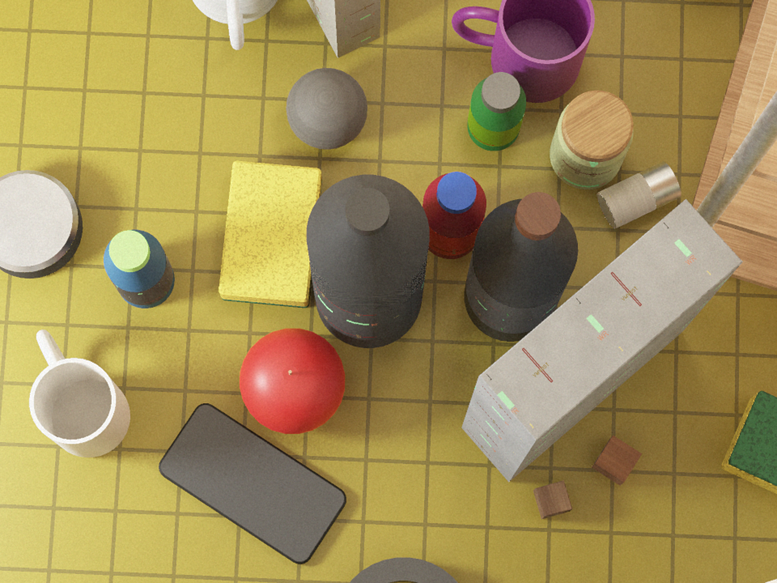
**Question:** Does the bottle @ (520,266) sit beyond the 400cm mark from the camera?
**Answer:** no

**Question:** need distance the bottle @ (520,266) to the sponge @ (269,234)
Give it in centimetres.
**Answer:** 28cm

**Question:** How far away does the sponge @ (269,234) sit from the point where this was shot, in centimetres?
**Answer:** 168cm

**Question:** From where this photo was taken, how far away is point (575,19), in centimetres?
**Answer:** 169cm

